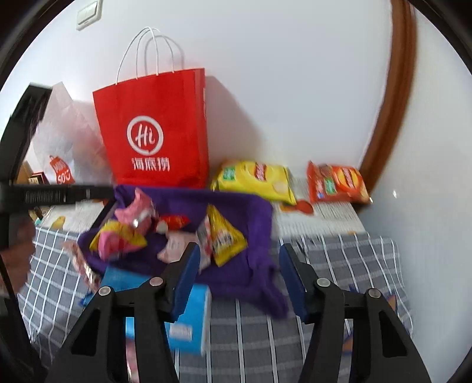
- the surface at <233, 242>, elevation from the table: 3.0 cm.
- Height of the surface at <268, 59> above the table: 30.6 cm.
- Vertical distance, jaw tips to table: 15.5 cm.
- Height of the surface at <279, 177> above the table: 4.0 cm.
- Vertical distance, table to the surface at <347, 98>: 25.4 cm.
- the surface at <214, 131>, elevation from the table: 12.4 cm.
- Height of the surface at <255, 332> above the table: 0.0 cm.
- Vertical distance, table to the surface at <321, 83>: 27.3 cm.
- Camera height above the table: 26.6 cm.
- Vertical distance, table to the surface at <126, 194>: 2.9 cm.
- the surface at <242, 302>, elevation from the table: 0.0 cm.
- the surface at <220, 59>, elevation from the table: 29.9 cm.
